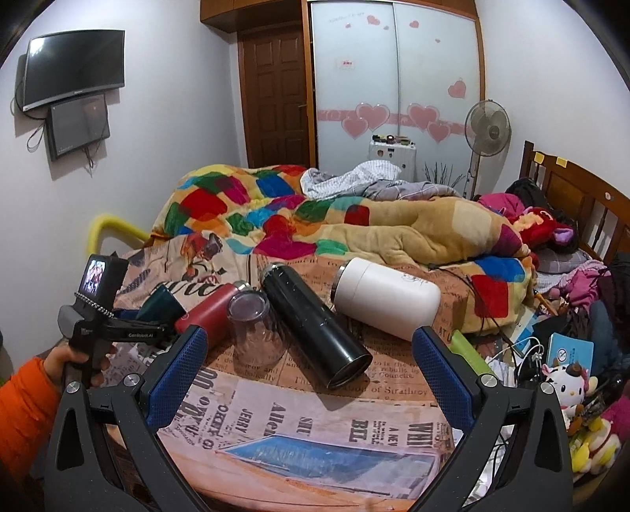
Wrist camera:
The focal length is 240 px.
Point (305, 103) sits 2.257 m from the camera.
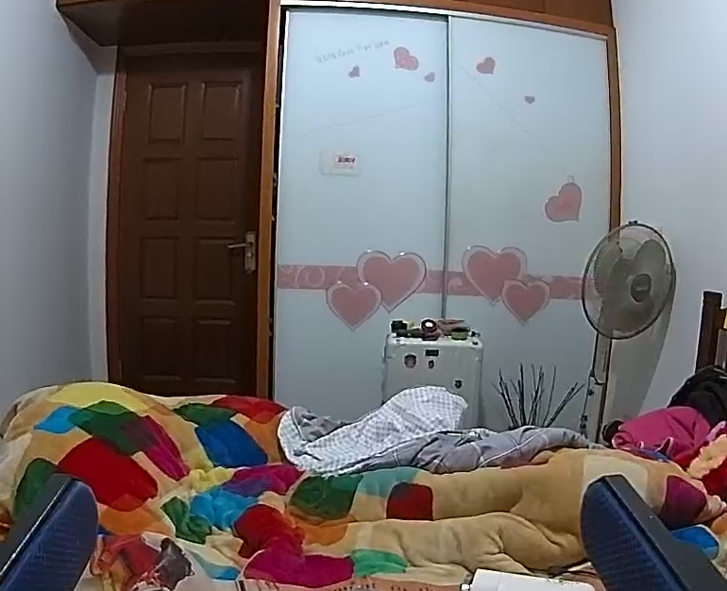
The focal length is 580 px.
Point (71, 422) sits 0.981 m from the camera.
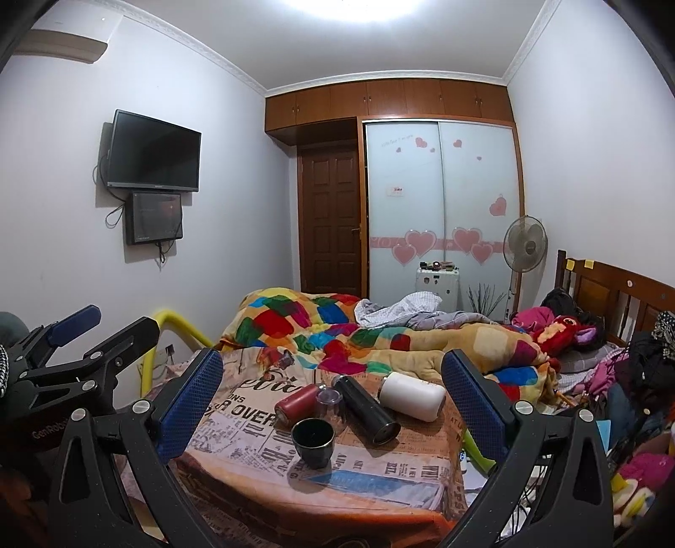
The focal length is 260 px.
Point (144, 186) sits 1.115 m from the camera.
